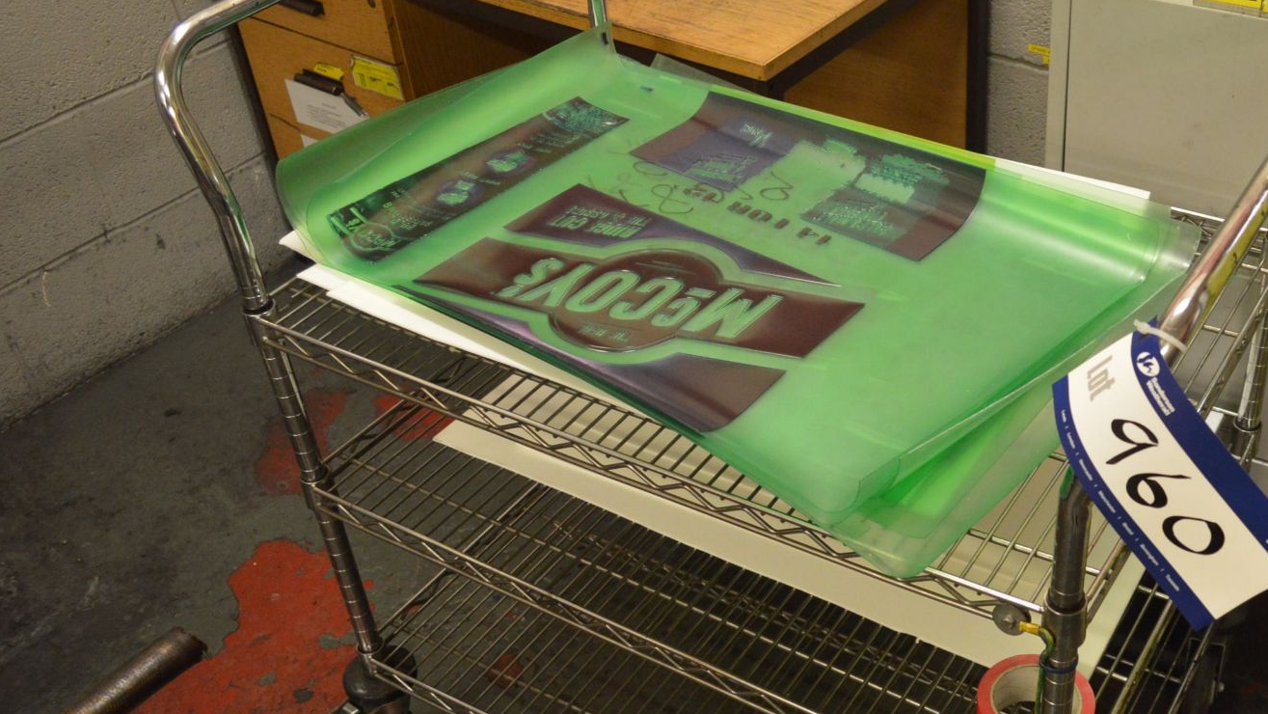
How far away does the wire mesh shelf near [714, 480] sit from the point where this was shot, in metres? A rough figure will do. 1.78
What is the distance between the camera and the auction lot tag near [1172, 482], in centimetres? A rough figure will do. 138
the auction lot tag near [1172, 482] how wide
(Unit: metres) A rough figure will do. 0.10
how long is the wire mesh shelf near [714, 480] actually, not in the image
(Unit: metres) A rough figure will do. 0.97
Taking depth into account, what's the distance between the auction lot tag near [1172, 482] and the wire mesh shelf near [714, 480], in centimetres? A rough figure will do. 56
